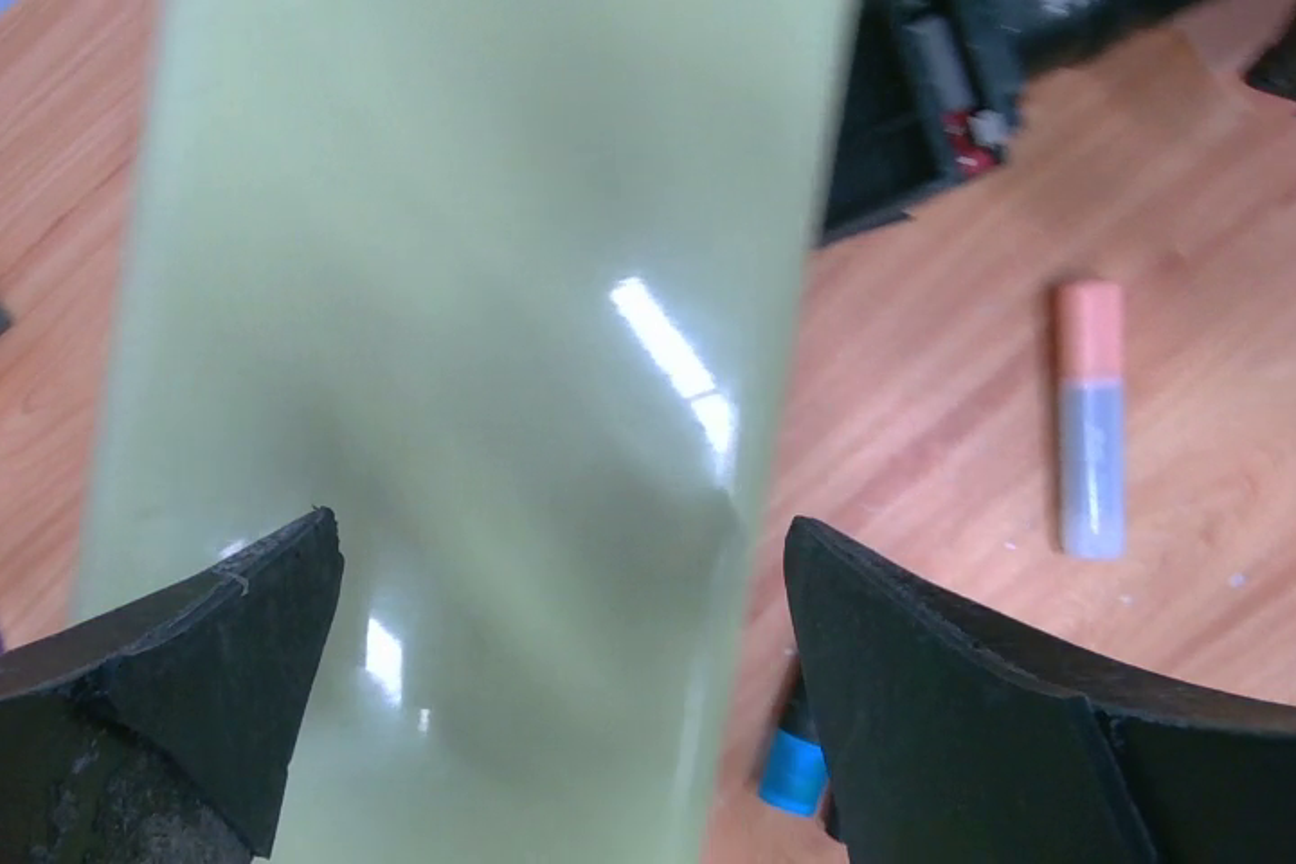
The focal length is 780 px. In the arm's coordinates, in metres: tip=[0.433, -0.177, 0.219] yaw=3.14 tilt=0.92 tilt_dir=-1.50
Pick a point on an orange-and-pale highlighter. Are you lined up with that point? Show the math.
Orange-and-pale highlighter: at (1091, 400)
Spot straight below the gripper: (573, 519)
Gap right in the image ≈ 0.203 m
Gap up in the image ≈ 0.040 m
Image right, in the arm's axes = (cos(yaw), sin(yaw)) = (cos(3.14), sin(3.14)) = (-1.000, 0.002)
Image up, in the arm's axes = (-sin(yaw), cos(yaw)) = (-0.002, -1.000)
Move = gap right × image right + gap up × image up = 0.203 × (-1.000, 0.002) + 0.040 × (-0.002, -1.000) = (-0.203, -0.040) m
New position = tip + move = (0.433, -0.177) + (-0.203, -0.040) = (0.230, -0.217) m
Length of the move = √((-0.203)² + (-0.040)²) = 0.207 m
Lined up (within 0.02 m)? 0.207 ≥ 0.02, so no
